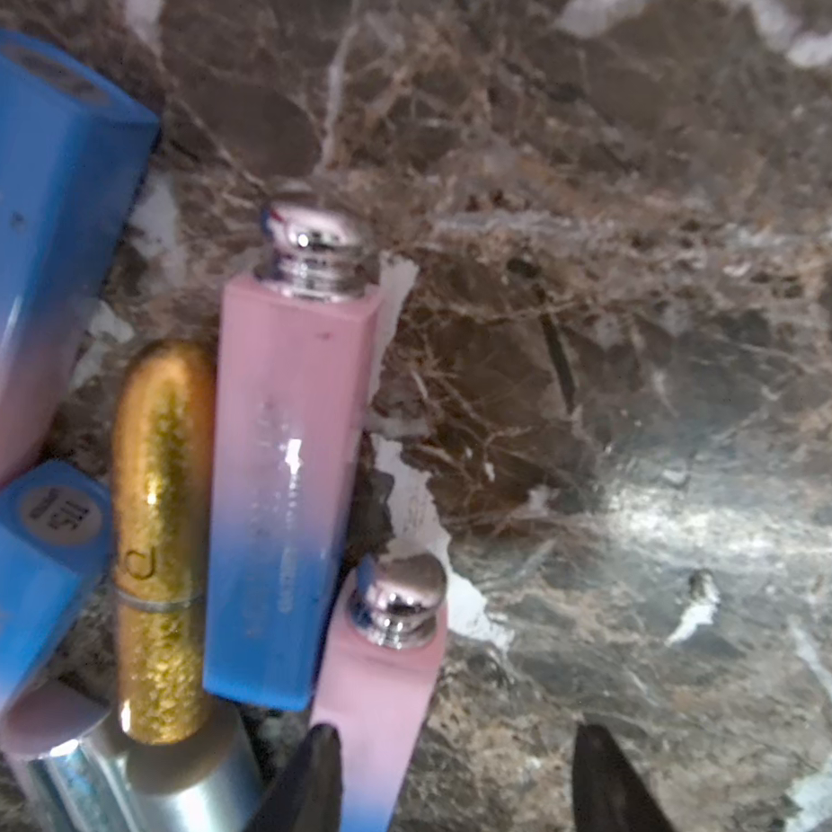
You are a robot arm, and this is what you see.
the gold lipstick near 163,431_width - 0.6 inches
